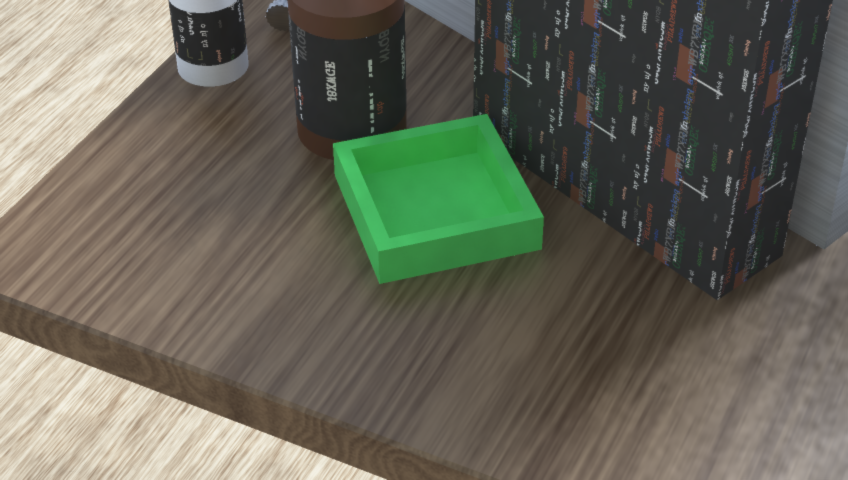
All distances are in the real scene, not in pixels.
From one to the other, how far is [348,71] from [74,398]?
1.26 meters

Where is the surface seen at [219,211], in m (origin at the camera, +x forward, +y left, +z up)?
(0.850, 0.110, 0.015)

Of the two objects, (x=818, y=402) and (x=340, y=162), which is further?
(x=340, y=162)

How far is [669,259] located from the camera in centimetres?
81.1

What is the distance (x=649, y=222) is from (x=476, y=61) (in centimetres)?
13.7

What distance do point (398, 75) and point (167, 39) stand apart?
1785mm

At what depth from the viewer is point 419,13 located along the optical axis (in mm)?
991

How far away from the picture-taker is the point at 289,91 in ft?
3.05

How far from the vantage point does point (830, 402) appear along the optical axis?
0.74m

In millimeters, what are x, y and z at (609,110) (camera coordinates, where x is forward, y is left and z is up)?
(794, -94, 65)

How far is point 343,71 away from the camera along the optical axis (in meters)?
0.84

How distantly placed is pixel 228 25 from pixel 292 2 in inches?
3.68

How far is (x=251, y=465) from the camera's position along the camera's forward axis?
191.0 cm

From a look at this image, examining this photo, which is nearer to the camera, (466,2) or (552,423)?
(552,423)

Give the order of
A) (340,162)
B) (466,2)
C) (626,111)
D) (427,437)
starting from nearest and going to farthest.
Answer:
(427,437)
(626,111)
(340,162)
(466,2)

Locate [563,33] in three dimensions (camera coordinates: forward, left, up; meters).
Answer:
(0.795, -0.070, 0.104)

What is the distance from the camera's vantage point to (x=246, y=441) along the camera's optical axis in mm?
1939

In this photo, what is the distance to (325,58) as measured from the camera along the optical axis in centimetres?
83.6

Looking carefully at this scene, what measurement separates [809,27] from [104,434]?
1.40 metres

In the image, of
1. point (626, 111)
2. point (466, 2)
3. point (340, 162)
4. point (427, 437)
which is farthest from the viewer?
point (466, 2)

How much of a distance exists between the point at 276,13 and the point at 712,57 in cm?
34.0

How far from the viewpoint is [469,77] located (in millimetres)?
940

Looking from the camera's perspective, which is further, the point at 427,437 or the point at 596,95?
the point at 596,95
